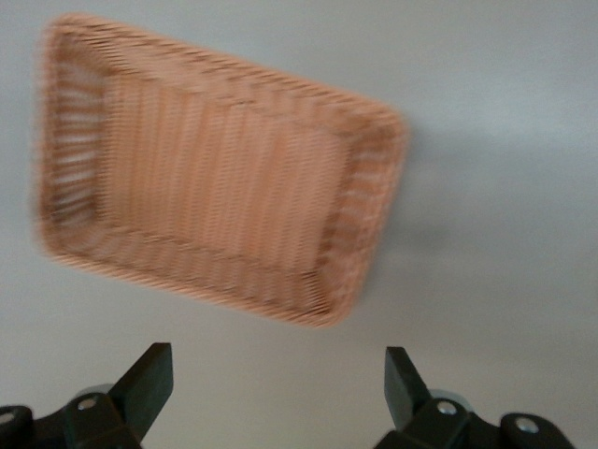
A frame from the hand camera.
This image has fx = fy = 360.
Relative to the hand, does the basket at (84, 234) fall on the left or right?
left

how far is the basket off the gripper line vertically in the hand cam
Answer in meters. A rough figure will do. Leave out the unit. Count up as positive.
+0.03

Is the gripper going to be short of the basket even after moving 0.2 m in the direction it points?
Yes

